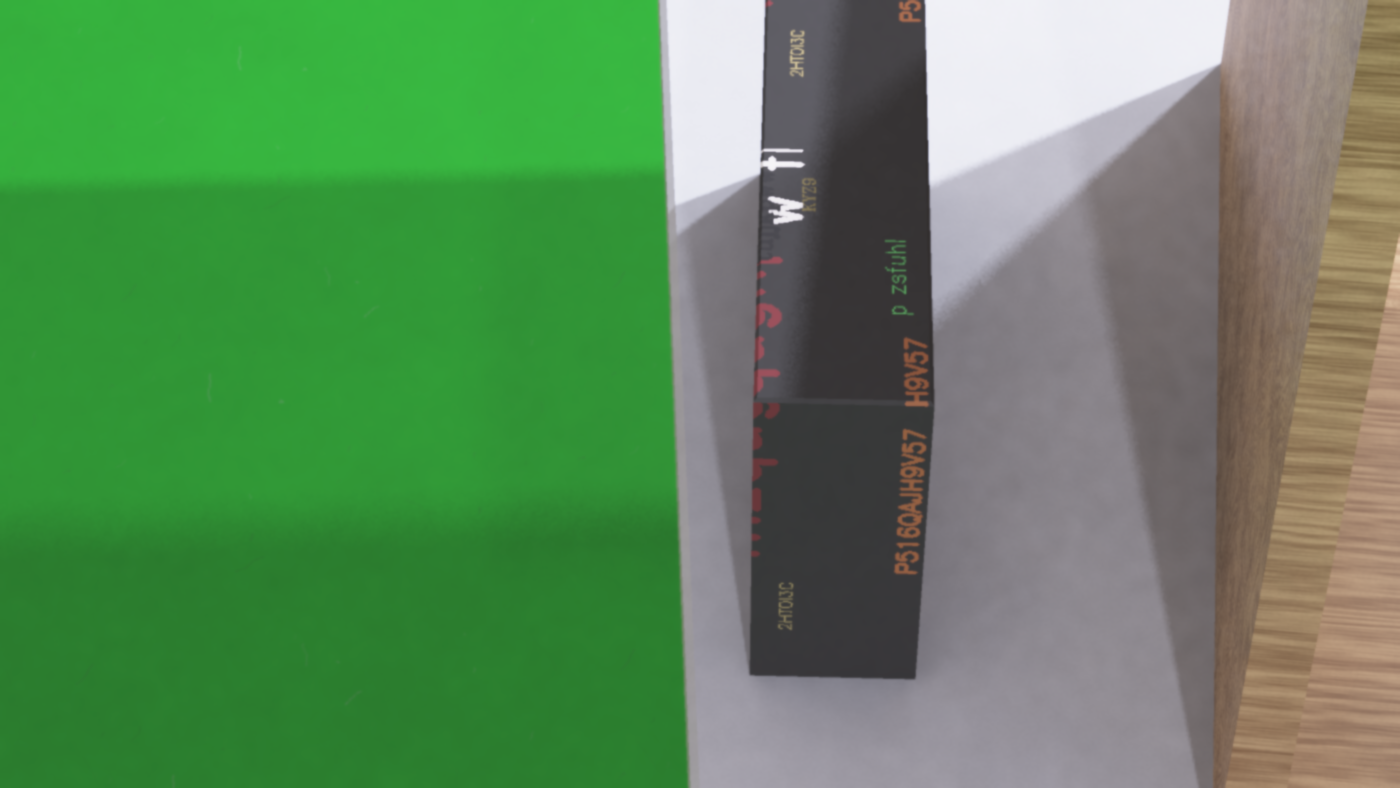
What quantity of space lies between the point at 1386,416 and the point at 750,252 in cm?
16.8

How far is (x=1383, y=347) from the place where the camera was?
83.2 centimetres

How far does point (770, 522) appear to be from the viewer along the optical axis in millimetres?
738

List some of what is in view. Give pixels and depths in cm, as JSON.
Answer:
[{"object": "box", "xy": [842, 341], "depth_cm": 72.2}]

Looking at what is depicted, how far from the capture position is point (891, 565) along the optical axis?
747 millimetres

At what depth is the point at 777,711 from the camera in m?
0.77

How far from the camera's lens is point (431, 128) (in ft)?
6.08

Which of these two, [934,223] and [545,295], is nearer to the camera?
[934,223]

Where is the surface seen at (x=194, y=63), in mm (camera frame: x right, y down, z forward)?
(-281, -184, 1889)

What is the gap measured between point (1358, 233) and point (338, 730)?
102.0cm

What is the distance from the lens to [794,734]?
2.513 ft

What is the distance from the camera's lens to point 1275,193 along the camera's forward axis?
0.72 m

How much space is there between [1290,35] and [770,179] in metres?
0.12

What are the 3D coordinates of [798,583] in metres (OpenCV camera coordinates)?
(0.022, 0.042, 0.753)

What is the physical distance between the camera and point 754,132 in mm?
905

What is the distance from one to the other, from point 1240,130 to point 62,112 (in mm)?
1141

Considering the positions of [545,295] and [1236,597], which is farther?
[545,295]

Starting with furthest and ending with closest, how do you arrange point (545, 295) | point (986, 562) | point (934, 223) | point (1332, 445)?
point (545, 295) > point (934, 223) > point (986, 562) > point (1332, 445)
